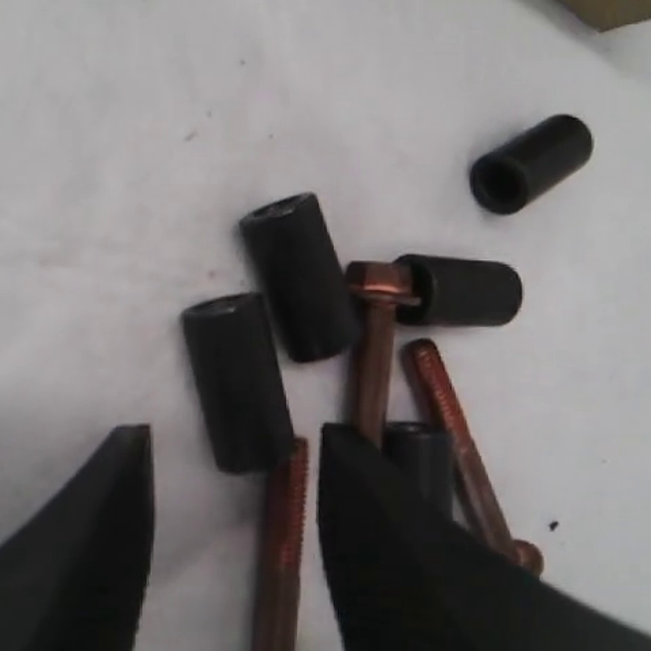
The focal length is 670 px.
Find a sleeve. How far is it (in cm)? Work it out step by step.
Location: (236, 380)
Edges: (198, 393), (281, 376)
Span in pixels = √((281 - 198)² + (393 - 376)²) = 85 px
Actual span ≈ 1.8 cm
Distance from the camera = focal length · actual span / span in pixels = 670 · 1.8 / 85 = 14.2 cm
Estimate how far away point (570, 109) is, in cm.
21.3
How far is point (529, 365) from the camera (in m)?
0.203
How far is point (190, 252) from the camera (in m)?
0.144
